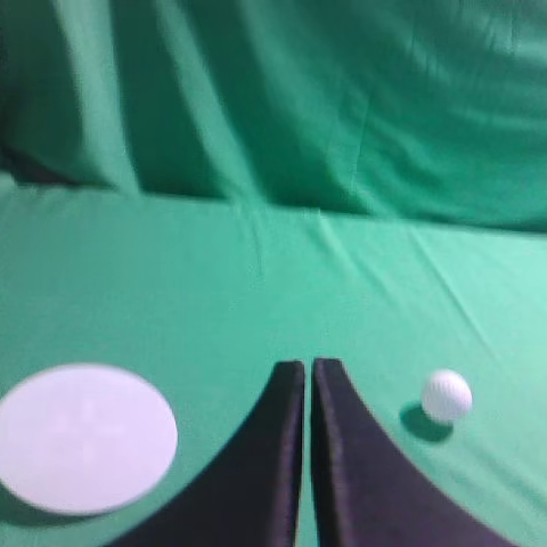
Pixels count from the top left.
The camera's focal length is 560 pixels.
(1) Would a computed width ratio of the white dimpled ball over the round white plate at <82, 435> below one be a mistake?
Solution: no
(2) Which should you avoid if you want the larger object, the white dimpled ball or the round white plate at <82, 435>?
Solution: the white dimpled ball
